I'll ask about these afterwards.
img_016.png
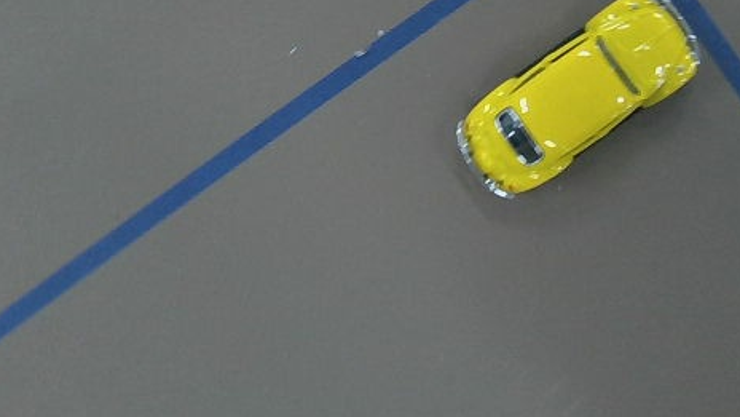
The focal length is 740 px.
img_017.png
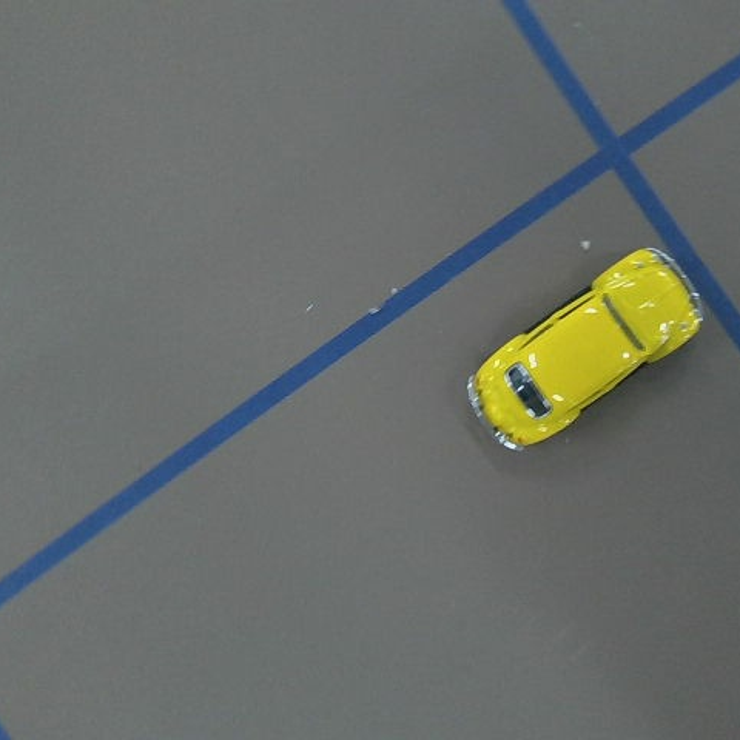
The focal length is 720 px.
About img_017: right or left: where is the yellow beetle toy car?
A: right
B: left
A: right
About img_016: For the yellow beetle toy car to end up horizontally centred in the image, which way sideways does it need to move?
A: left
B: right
A: left
